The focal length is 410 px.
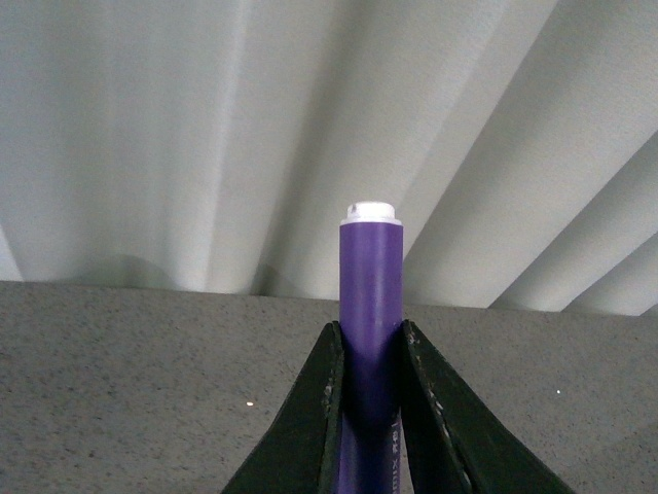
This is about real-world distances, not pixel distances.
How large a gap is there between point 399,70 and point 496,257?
0.831ft

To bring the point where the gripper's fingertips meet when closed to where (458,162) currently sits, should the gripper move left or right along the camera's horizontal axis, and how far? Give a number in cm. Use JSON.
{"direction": "right", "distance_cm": 10.1}

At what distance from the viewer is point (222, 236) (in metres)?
0.355

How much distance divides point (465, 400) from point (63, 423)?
0.309m

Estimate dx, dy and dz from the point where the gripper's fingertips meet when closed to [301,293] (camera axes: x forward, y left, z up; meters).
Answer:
(0.355, 0.039, -0.024)

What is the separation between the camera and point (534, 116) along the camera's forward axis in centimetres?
34.9

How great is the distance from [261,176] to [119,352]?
0.183m

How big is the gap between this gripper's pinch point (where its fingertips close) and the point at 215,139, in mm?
231

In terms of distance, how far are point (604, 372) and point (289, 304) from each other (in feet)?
1.341

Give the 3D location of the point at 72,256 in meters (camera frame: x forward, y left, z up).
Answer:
(0.366, 0.231, -0.003)

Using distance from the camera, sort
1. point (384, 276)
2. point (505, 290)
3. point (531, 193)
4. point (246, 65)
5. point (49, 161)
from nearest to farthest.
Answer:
point (384, 276) → point (246, 65) → point (49, 161) → point (531, 193) → point (505, 290)

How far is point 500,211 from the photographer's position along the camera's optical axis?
41.5cm

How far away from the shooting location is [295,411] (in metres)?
0.069

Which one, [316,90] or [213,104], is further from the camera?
[316,90]

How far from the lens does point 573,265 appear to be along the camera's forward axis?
49.5 cm

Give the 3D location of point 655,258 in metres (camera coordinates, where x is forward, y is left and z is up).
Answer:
(0.526, -0.423, -0.007)

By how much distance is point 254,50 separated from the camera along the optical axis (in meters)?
0.246

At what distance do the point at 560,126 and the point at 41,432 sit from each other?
46.2 centimetres

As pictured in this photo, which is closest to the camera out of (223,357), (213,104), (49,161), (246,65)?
(246,65)

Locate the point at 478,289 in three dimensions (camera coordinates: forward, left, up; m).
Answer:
(0.496, -0.181, -0.044)

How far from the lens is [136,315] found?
361 millimetres

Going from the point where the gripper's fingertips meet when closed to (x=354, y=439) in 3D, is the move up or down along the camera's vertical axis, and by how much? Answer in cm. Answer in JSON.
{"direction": "down", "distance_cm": 2.0}

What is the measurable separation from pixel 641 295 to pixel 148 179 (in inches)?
25.73

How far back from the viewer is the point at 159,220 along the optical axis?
38.2cm

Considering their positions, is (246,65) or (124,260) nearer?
(246,65)

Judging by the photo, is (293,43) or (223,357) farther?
(223,357)

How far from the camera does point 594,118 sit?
34.2 cm
